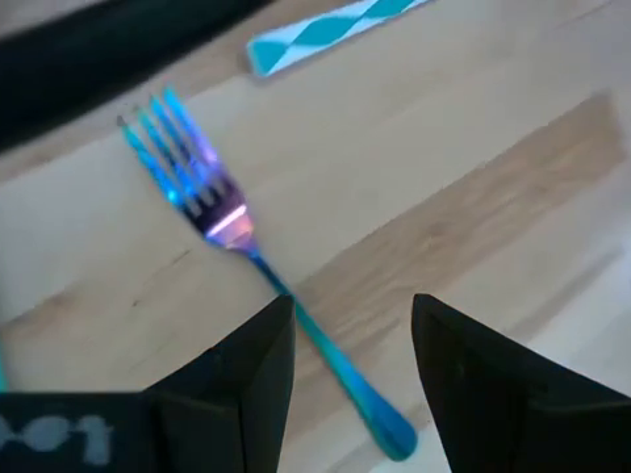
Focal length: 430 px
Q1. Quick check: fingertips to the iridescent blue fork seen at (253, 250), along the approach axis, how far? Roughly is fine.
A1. 8 cm.

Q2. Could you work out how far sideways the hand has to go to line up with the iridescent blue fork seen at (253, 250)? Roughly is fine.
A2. Left 4 cm.

